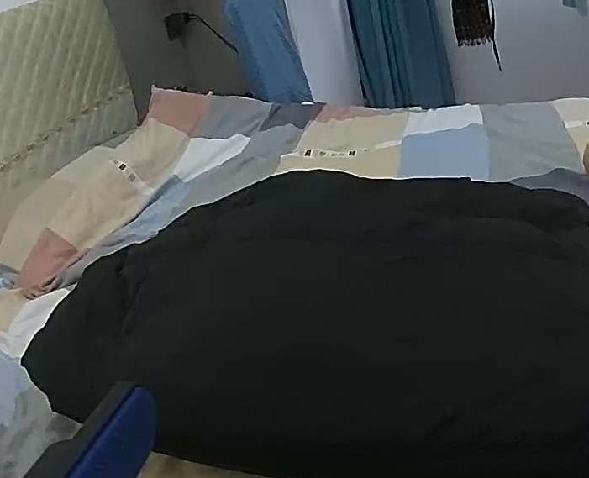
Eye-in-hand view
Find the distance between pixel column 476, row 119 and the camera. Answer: 98.2cm
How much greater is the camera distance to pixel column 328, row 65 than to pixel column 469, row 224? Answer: 158.8cm
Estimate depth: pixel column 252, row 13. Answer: 138.5cm
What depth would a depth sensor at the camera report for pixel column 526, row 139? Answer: 85.1cm
